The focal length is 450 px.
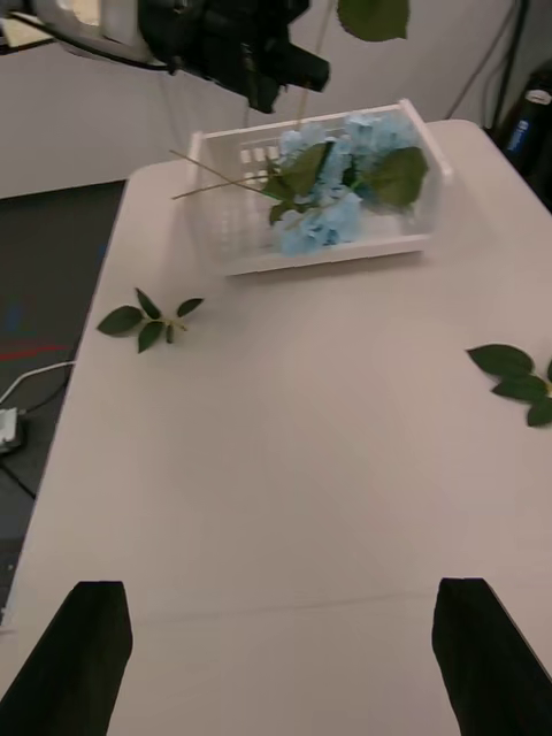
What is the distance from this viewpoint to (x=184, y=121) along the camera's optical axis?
2168mm

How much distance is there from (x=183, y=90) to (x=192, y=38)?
187.8 centimetres

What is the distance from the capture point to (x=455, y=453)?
472mm

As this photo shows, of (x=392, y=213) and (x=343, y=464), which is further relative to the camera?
(x=392, y=213)

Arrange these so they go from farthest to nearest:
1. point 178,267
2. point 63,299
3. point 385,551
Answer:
point 63,299 → point 178,267 → point 385,551

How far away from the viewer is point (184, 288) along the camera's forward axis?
0.697m

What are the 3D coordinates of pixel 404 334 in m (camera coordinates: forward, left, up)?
(0.583, -0.173, 0.046)

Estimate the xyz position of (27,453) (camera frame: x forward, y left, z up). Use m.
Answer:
(1.427, 0.772, -0.268)

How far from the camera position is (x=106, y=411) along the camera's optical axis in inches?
22.29

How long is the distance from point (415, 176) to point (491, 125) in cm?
202.1

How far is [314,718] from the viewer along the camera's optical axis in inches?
13.75

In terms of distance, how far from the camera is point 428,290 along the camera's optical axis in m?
0.628

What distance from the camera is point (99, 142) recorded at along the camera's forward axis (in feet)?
7.255

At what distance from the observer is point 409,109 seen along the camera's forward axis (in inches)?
27.94

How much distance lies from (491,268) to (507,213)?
145mm

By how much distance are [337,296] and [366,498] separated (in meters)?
0.300

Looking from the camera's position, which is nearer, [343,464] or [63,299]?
[343,464]

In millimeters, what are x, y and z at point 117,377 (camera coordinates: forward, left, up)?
(599, 202, -11)

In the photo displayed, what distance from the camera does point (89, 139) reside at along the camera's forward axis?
86.71 inches

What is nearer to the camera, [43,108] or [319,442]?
[319,442]

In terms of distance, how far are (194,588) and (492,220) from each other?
674 millimetres

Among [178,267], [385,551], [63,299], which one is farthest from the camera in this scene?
[63,299]

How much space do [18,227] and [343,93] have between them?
172.2 centimetres
